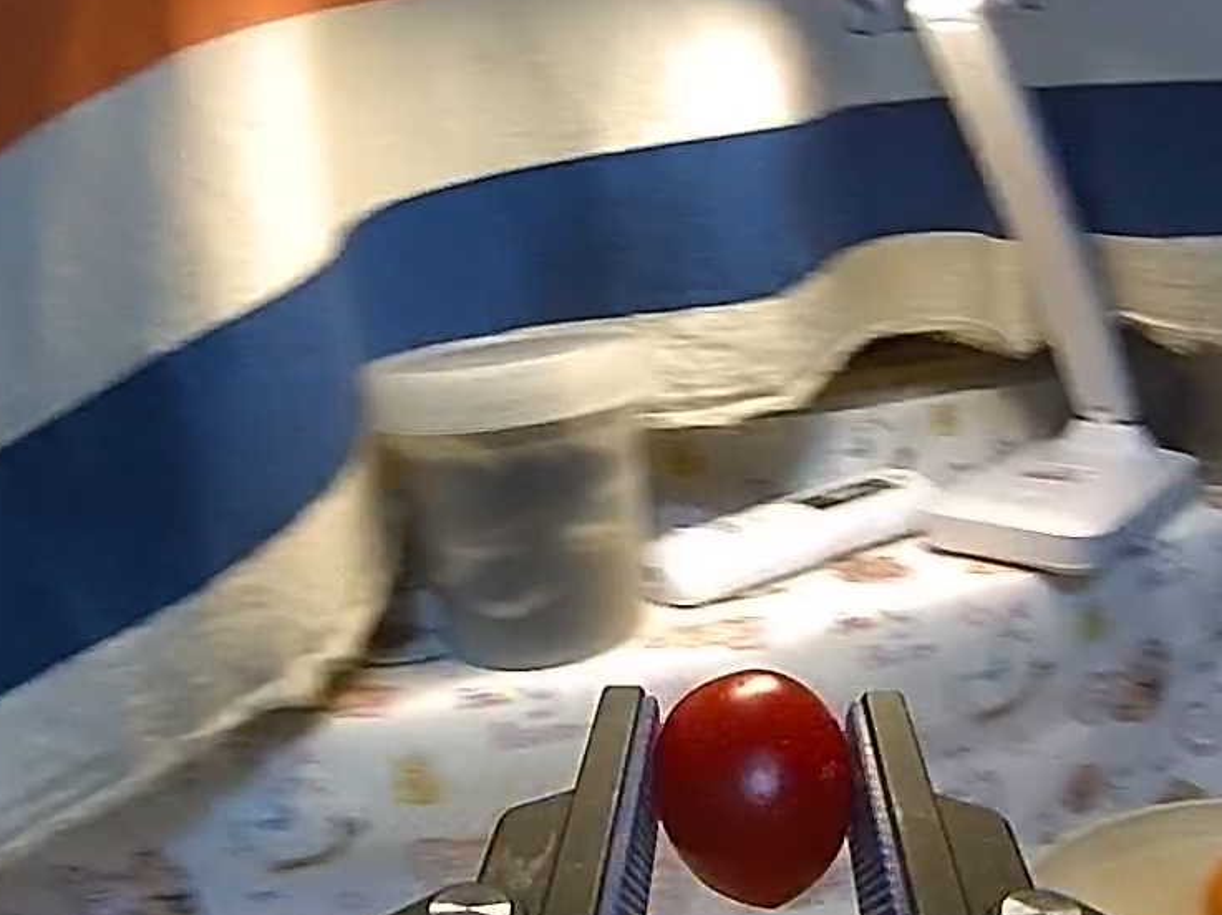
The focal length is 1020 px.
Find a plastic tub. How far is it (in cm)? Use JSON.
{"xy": [518, 436], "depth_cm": 31.8}
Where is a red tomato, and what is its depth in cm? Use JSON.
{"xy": [748, 758], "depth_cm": 11.0}
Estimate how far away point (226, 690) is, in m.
0.267
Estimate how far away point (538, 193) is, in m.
0.380
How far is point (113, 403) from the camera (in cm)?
24.4
